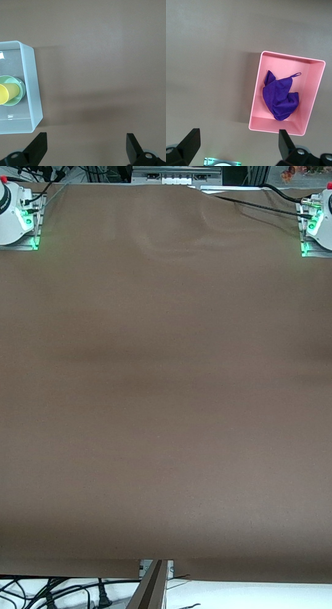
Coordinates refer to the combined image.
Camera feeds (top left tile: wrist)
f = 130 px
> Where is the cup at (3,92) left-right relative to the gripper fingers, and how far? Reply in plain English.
316 mm to the left to line up with the cup at (3,92).
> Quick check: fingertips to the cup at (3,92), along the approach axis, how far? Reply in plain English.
About 306 mm along the axis.
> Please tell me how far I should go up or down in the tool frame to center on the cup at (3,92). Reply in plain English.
Target offset 7 mm up.
